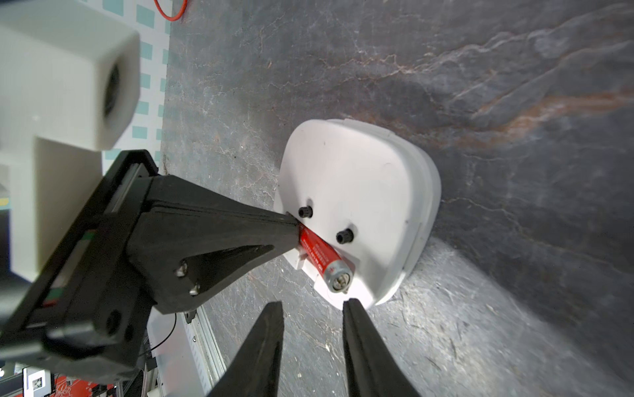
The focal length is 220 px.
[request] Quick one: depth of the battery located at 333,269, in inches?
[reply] 4.4 in
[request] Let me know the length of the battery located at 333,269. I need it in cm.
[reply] 4.2 cm
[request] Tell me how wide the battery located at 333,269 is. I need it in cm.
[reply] 1.4 cm
